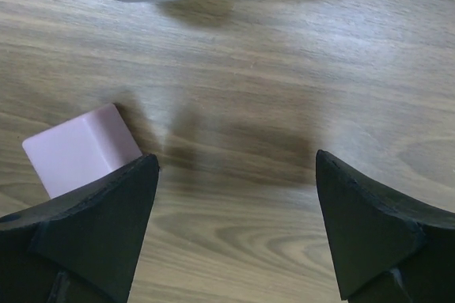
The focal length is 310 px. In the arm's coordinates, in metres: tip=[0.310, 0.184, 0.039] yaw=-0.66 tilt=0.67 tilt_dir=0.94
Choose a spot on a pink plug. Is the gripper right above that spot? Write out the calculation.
Pink plug: pixel (70, 155)
Spot straight below the gripper: (237, 151)
Error right in the image ~ -0.072 m
Error up in the image ~ 0.006 m
Image right, in the arm's axes = (cos(yaw), sin(yaw)) = (cos(-0.66), sin(-0.66)) = (0.790, -0.613)
Image up, in the arm's axes = (-sin(yaw), cos(yaw)) = (0.613, 0.790)
Move = error right * image right + error up * image up = -0.072 * (0.790, -0.613) + 0.006 * (0.613, 0.790) = (-0.053, 0.049) m
Goal = tip + move = (0.310, 0.184) + (-0.053, 0.049) = (0.257, 0.233) m
Distance to move = sqrt((-0.053)**2 + 0.049**2) = 0.072 m
Lined up (within 0.02 m)? 0.072 >= 0.02, so no
